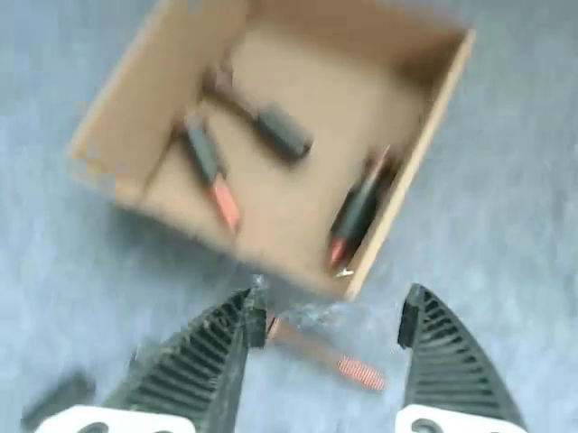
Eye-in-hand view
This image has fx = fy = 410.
From where the picture was taken, the box at [424, 135] is about 19.3 cm away.
The distance between the lens and the loose bolt at [325, 354] is 21.5 cm.
The spot at [263, 177] appears at a camera distance of 24.3 cm.
Measured from the camera, the spot at [110, 59] is 26.6 cm away.
The depth at the spot at [376, 349] is 22.2 cm.
The spot at [529, 199] appears at a camera distance of 23.4 cm.
The spot at [176, 47] appears at a camera distance of 21.8 cm.
From where the picture was taken, the spot at [515, 415] is about 7.5 cm away.
